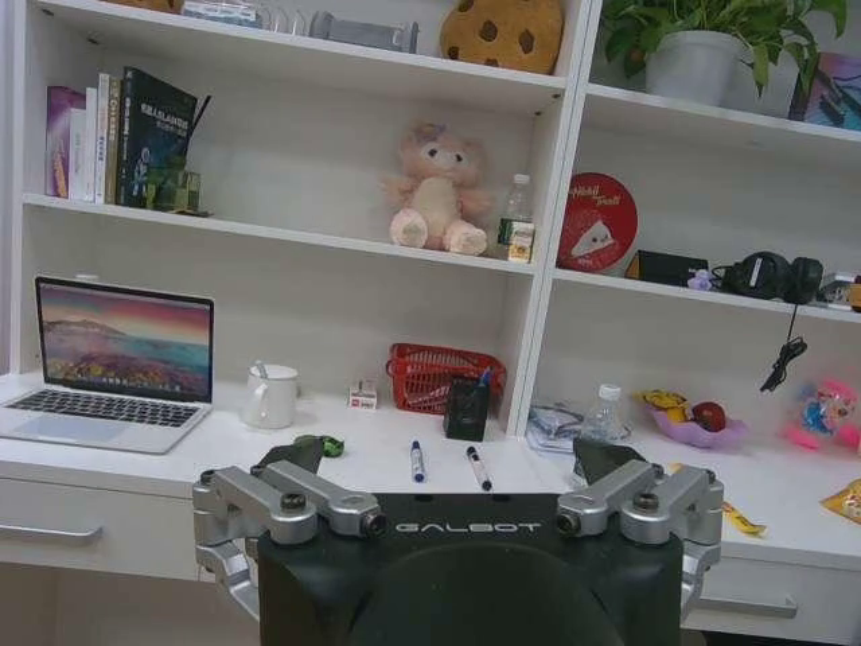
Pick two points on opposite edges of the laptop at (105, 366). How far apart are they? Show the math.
Real size ≈ 29.6 cm
Edges: (43, 359), (211, 380)
Size in the image = √((211 − 43)² + (380 − 359)²) = 169 px
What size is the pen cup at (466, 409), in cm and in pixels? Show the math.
Real size ≈ 11.7 cm
Edges: (462, 440), (471, 380)
Size in the image = √((471 − 462)² + (440 − 380)²) = 61 px
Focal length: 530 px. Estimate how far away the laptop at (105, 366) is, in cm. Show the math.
Distance from the camera = focal length × real size / size in the image = 530 × 29.6 / 169 = 92.8 cm
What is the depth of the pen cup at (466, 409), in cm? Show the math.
Distance from the camera = focal length × real size / size in the image = 530 × 11.7 / 61 = 101.7 cm
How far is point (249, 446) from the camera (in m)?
0.842
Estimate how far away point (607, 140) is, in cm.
121.0
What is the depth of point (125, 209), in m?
0.964
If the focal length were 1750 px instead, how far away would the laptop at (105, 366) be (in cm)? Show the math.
Distance from the camera = focal length × real size / size in the image = 1750 × 29.6 / 169 = 306.5 cm
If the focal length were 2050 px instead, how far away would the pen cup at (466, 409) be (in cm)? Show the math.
Distance from the camera = focal length × real size / size in the image = 2050 × 11.7 / 61 = 393.2 cm
